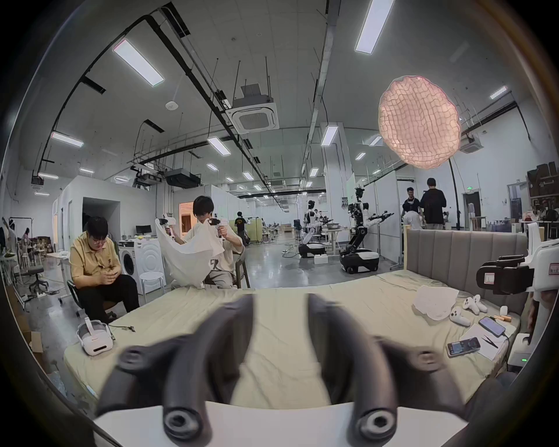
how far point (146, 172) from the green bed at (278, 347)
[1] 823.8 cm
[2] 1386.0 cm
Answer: 1
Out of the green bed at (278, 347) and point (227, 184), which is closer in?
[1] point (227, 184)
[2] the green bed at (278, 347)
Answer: 2
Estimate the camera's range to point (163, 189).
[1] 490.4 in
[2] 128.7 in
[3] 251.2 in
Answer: 3
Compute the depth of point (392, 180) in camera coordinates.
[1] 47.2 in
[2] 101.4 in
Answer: 2
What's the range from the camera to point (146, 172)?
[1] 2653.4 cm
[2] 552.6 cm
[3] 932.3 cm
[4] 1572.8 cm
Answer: 2
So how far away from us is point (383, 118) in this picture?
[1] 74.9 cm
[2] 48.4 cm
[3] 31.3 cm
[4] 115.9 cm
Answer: 4
